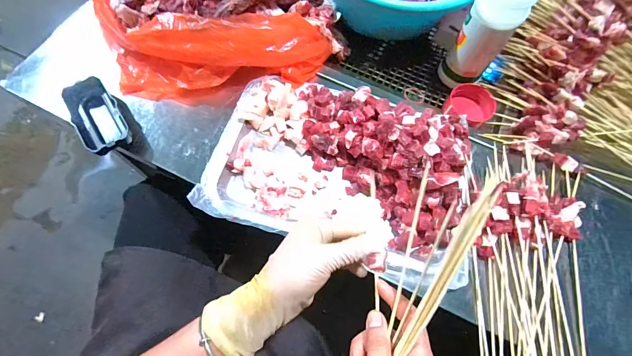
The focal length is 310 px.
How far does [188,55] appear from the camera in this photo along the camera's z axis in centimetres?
40.4

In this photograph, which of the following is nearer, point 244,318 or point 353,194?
point 244,318

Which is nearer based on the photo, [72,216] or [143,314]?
[143,314]

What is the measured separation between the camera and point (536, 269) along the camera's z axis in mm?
353

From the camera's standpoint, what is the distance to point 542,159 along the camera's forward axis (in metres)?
0.42

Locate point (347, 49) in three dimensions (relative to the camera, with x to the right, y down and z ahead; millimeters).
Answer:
(49, -204, 490)

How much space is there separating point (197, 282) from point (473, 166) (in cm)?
40.3

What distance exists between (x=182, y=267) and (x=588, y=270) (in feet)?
1.68

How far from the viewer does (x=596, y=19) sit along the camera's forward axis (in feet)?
1.23

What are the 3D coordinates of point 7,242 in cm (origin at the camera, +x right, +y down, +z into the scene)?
(-93.2, 19.4, 93.2)

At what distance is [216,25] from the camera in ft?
1.24

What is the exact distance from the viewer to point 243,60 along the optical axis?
1.342 feet

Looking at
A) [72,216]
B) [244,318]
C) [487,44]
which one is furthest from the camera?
[72,216]

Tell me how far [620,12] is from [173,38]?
56.2 cm

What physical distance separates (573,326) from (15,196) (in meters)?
1.35

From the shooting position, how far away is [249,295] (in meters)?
0.26

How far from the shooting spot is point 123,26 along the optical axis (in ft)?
1.34

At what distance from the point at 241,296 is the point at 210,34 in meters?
0.31

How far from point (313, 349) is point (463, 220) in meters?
0.29

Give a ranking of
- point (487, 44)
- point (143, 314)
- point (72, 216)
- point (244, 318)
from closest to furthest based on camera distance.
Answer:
point (244, 318) → point (143, 314) → point (487, 44) → point (72, 216)

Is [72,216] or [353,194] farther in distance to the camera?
[72,216]

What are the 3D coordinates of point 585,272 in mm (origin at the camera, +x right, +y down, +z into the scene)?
(328, 115, 375)

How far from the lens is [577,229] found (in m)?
0.38
